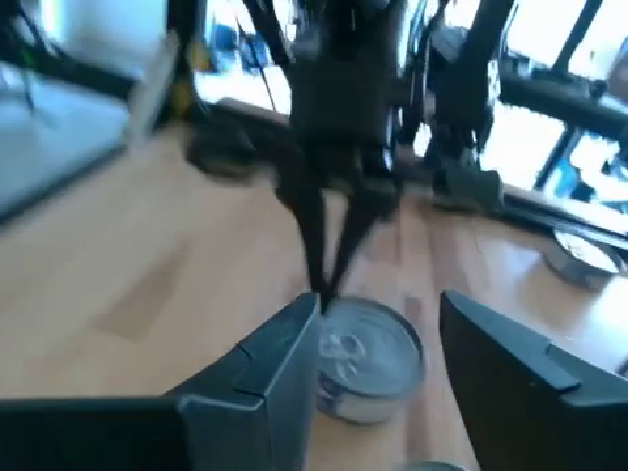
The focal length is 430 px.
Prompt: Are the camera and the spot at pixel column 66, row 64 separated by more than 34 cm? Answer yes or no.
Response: Yes

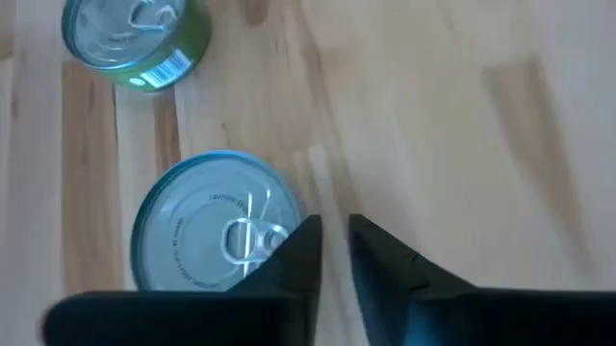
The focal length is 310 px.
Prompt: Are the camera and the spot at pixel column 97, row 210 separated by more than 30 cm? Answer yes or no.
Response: No

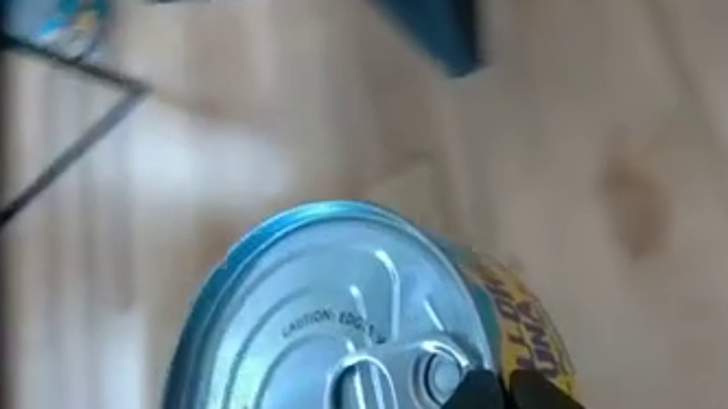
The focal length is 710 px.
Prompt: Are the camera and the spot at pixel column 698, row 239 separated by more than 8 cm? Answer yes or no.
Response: Yes

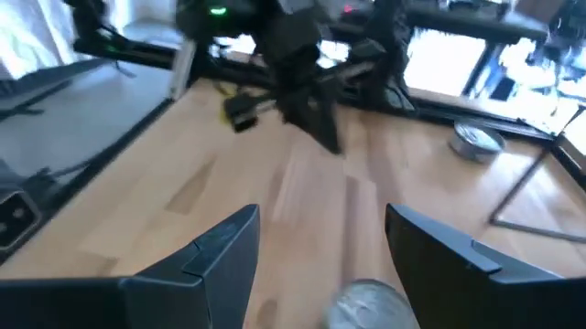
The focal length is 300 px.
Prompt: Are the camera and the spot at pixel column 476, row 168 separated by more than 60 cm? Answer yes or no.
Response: No

